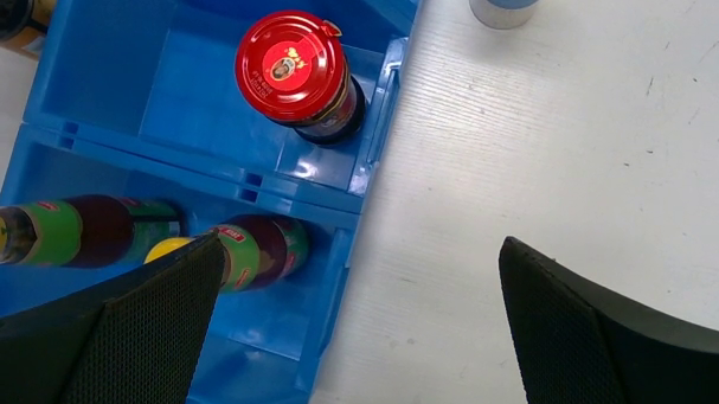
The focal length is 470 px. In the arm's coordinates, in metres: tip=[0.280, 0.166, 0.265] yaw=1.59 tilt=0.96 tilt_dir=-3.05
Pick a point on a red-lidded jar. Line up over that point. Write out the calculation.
Red-lidded jar: pixel (296, 79)
Where the gripper would land: (401, 233)
Offset right in the picture ≈ -0.055 m
Offset up in the picture ≈ 0.091 m
Picture right, in the arm's axes = (cos(yaw), sin(yaw)) = (cos(1.59), sin(1.59)) = (-0.019, 1.000)
Picture up, in the arm's axes = (-sin(yaw), cos(yaw)) = (-1.000, -0.019)
Move = offset right * picture right + offset up * picture up = -0.055 * (-0.019, 1.000) + 0.091 * (-1.000, -0.019) = (-0.090, -0.057) m
New position = tip + move = (0.280, 0.166) + (-0.090, -0.057) = (0.190, 0.109) m
Length of the move = sqrt((-0.090)^2 + (-0.057)^2) = 0.107 m
Lined up before moving (within 0.02 m)? 0.107 >= 0.02, so no
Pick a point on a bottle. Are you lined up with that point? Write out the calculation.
Bottle: pixel (88, 231)
Where the gripper would land: (401, 233)
Offset right in the picture ≈ -0.194 m
Offset up in the picture ≈ 0.001 m
Picture right, in the arm's axes = (cos(yaw), sin(yaw)) = (cos(1.59), sin(1.59)) = (-0.019, 1.000)
Picture up, in the arm's axes = (-sin(yaw), cos(yaw)) = (-1.000, -0.019)
Move = offset right * picture right + offset up * picture up = -0.194 * (-0.019, 1.000) + 0.001 * (-1.000, -0.019) = (0.003, -0.194) m
New position = tip + move = (0.280, 0.166) + (0.003, -0.194) = (0.283, -0.028) m
Length of the move = sqrt(0.003^2 + (-0.194)^2) = 0.194 m
Lined up (within 0.02 m)? 0.194 >= 0.02, so no
